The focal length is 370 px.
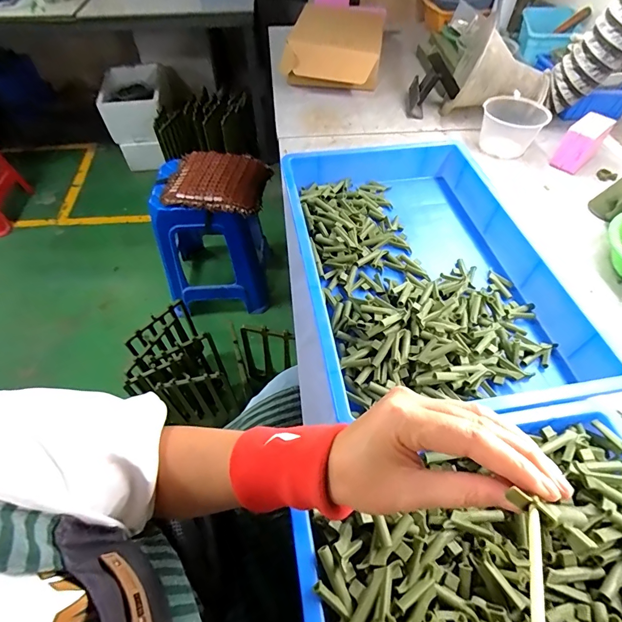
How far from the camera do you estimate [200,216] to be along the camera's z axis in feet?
3.771

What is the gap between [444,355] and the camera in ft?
1.632

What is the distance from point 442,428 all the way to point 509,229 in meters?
0.538

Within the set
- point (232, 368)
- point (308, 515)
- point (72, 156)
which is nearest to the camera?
point (308, 515)

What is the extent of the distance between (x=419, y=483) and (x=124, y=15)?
209.9cm

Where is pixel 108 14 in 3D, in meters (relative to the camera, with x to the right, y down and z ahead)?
(-0.818, -1.194, 1.497)

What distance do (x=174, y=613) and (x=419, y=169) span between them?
82.5 cm

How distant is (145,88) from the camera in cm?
183.0

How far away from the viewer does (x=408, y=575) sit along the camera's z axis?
1.084 feet

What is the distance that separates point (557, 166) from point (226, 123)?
58.48 inches

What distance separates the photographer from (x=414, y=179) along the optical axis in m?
0.816

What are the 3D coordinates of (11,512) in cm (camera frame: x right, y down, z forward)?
(-16.9, 11.4, 20.9)

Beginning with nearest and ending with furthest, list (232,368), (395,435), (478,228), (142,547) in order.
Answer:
(395,435) < (142,547) < (478,228) < (232,368)

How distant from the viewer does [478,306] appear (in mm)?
562

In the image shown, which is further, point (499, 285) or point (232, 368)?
point (232, 368)

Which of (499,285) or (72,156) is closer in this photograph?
(499,285)

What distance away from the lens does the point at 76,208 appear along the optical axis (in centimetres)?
193.2

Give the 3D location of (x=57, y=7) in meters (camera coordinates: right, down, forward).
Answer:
(-1.016, -1.216, 1.488)

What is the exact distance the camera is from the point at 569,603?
0.323 metres

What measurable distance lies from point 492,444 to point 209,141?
1962 millimetres

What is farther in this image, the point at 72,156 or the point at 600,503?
the point at 72,156

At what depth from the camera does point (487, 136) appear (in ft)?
2.903

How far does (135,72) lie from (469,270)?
2015 millimetres
